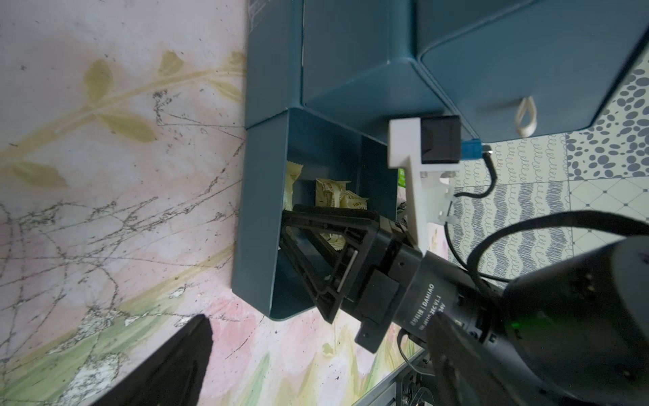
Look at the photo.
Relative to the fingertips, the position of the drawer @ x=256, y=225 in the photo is higher.
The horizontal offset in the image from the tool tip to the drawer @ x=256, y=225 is 4.9 cm to the left.
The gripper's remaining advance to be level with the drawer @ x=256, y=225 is 8.4 cm.
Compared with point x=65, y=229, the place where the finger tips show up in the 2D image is lower.
